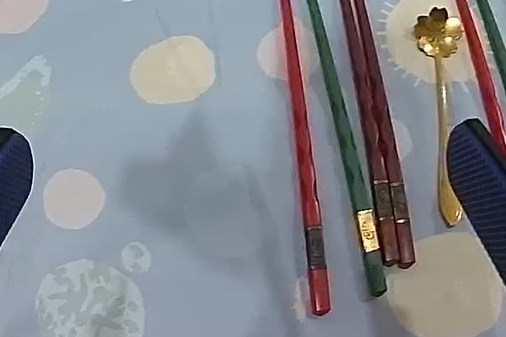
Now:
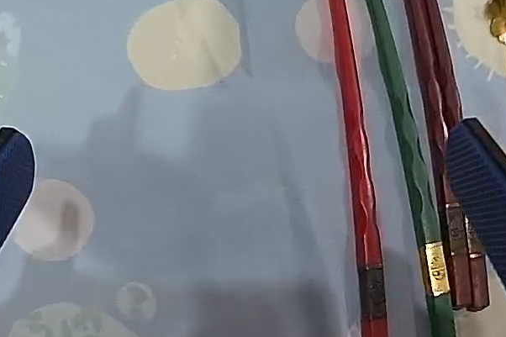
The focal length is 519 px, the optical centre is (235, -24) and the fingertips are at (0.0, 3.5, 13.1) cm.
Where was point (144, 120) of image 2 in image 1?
[141, 126]
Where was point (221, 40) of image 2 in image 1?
[200, 67]
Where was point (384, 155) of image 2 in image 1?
[325, 145]
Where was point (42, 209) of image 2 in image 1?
[64, 190]
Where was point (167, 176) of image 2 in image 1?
[158, 165]
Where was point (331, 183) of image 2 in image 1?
[282, 167]
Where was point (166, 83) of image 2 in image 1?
[158, 99]
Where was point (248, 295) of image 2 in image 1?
[219, 253]
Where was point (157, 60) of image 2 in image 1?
[152, 84]
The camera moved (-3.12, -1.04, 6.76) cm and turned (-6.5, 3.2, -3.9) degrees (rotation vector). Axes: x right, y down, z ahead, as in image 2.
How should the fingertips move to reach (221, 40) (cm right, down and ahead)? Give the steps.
Same point in image 1: (200, 67)
Lens distortion: small
With the camera's turn undone = (200, 67) rotated by (6.5, -3.2, 3.9) degrees = (167, 4)
Shift in x = 167 − 221 = -54 px
Pixels from centre = 167 − 235 = -68 px
Depth = (focal length × move right − pixels from centre × move ahead) ÷ shift = (519 × (-3.12) − (-68) × 6.76) ÷ (-54) = (-1619.28 − (-459.68)) ÷ (-54) = -1159.6 ÷ (-54) = 21.5 cm
Right of the camera = (x − centre x) × depth ÷ focal length = (221 − 235) × 21.5 ÷ 519 = -0.6 cm
Down from the camera = (y − centre y) × depth ÷ focal length = (40 − (-24)) × 21.5 ÷ 519 = 2.7 cm
Offset = (right, down, depth) − fingertips = (-0.6, 2.7, 21.5) − (0.0, 3.5, 13.1) = (-0.6, -0.8, 8.4) cm
If I closed now, would that point be between the fingertips? no
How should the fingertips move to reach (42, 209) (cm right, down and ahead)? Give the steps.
Same point in image 1: (64, 190)
Lens distortion: significant, but it mostly cancels in the depth
With the camera's turn undone = (64, 190) rotated by (6.5, -3.2, 3.9) degrees = (26, 115)
Shift in y = 115 − 209 = -94 px
Pixels from centre = 115 − (-24) = 139 px
Depth = (focal length × move down − pixels from centre × move ahead) ÷ shift = (519 × (-1.04) − 139 × 6.76) ÷ (-94) = (-539.76 − 939.64) ÷ (-94) = -1479.4 ÷ (-94) = 15.7 cm
Right of the camera ≈ -6.7 cm
Down from the camera ≈ 8.0 cm
Offset = (right, down, depth) − fingertips = (-6.7, 8.0, 15.7) − (0.0, 3.5, 13.1) = (-6.7, 4.5, 2.6) cm
If I closed now, would that point be between the fingertips? no
